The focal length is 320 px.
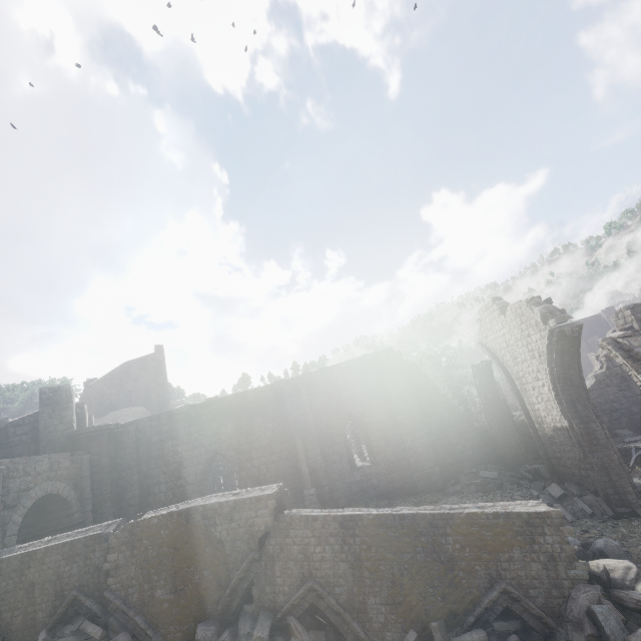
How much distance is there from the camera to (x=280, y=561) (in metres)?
7.35

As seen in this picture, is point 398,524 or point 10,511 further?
point 10,511

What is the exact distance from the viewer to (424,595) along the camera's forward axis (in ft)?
22.2

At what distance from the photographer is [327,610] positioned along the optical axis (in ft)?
22.8

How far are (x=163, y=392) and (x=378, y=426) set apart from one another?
4250 centimetres

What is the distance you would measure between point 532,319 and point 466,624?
895cm

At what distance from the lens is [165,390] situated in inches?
1950

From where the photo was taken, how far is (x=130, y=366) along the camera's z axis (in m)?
48.5

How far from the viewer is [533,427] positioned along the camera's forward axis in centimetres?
1273

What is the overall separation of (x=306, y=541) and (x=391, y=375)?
1111 centimetres

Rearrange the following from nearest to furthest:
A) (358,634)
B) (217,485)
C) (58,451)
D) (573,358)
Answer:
(358,634)
(573,358)
(58,451)
(217,485)

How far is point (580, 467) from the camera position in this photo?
35.5 ft

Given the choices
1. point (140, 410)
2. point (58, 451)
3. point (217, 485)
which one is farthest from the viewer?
point (140, 410)

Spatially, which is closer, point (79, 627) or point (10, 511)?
point (79, 627)

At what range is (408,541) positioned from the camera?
7.08m

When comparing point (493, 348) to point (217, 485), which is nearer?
point (493, 348)

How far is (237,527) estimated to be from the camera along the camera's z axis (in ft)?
25.0

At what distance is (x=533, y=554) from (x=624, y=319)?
17916 mm

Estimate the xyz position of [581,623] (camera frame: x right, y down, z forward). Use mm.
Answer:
(4983, 5786, 6121)

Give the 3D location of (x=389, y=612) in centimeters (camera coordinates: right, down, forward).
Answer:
(146, 620, 680)

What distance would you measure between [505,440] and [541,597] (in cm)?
1021

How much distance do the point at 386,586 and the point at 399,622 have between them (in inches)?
26.2

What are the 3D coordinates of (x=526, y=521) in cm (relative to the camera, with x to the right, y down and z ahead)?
(442, 431, 688)
